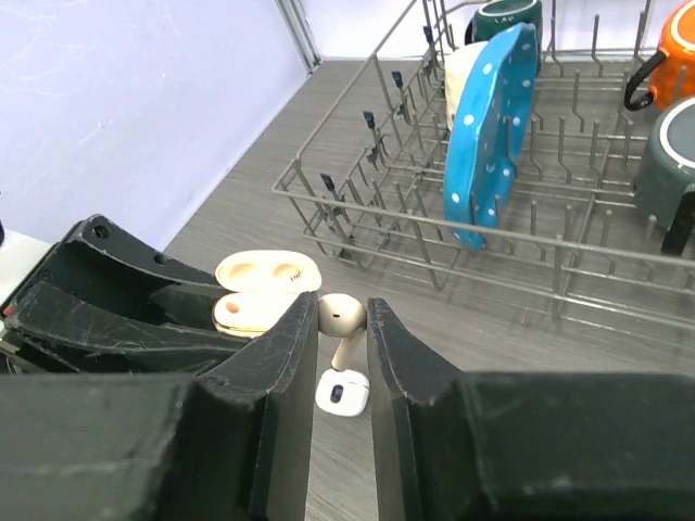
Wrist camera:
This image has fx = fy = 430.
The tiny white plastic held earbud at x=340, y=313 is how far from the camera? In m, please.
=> 0.146 m
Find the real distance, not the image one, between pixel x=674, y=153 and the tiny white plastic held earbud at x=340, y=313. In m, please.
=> 0.325 m
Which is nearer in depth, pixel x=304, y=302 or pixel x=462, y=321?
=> Pixel x=304, y=302
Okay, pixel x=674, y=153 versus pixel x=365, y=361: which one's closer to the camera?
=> Pixel x=674, y=153
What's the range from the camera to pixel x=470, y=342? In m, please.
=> 0.423 m
